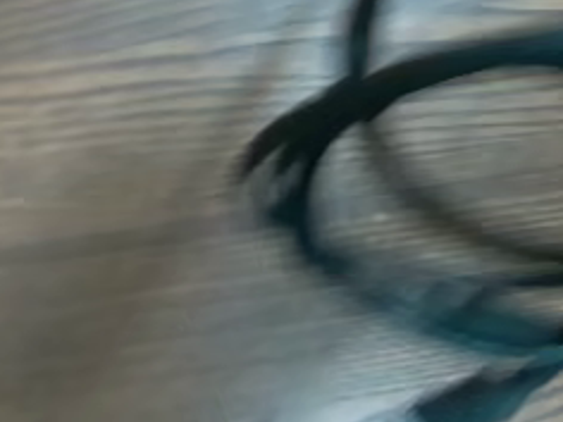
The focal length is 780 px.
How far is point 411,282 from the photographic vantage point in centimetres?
33.7

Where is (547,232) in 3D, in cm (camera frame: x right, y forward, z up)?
(11.8, 33.8, -1.0)

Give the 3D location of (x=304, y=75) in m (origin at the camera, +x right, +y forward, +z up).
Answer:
(0.010, 0.327, 0.057)

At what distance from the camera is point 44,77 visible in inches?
12.72

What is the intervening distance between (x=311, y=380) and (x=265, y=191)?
85 millimetres

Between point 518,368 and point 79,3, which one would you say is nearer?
point 79,3

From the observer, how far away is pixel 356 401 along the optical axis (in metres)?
0.341

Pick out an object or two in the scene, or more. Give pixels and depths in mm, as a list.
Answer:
- small plug [454,408]: 343 mm

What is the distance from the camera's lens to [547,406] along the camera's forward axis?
1.132ft

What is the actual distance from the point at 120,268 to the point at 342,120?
11.2 cm

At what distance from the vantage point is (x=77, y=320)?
0.332 m

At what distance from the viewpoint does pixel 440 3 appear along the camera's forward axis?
1.072 ft

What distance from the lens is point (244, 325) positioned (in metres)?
0.336

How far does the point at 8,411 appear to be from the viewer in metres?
0.334

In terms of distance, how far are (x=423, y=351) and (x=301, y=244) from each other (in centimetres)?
7.3

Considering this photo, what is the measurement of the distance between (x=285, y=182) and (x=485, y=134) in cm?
8.9
